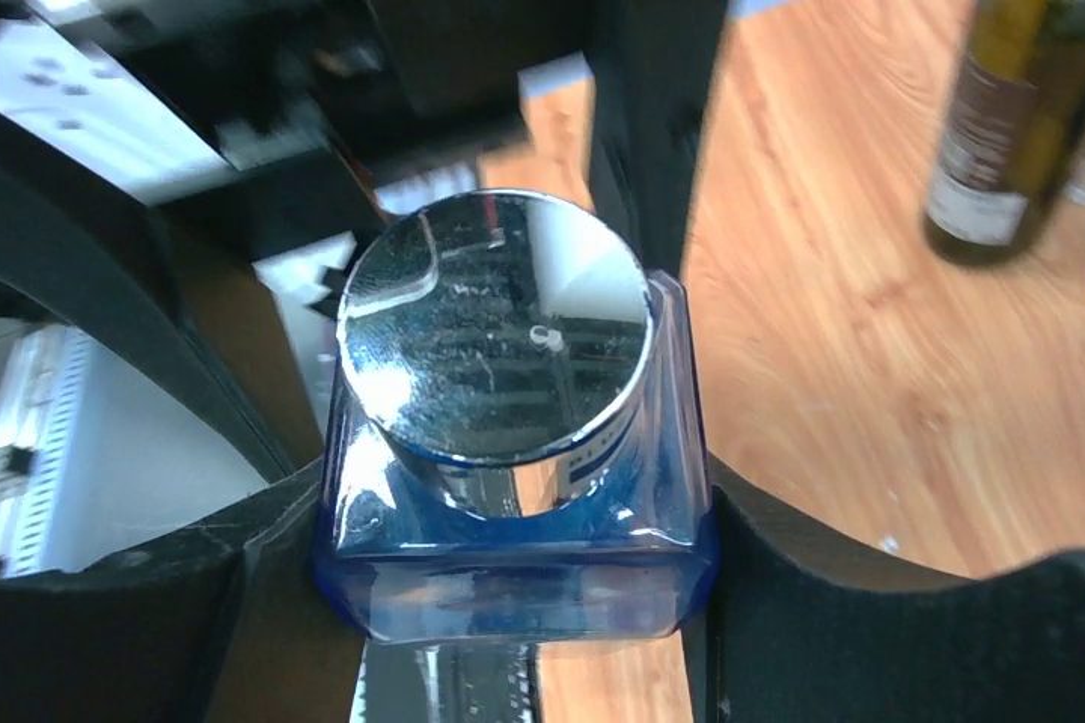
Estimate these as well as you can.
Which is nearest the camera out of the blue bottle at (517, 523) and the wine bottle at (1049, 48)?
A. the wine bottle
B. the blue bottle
B
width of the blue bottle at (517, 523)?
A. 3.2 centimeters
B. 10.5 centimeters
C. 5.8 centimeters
C
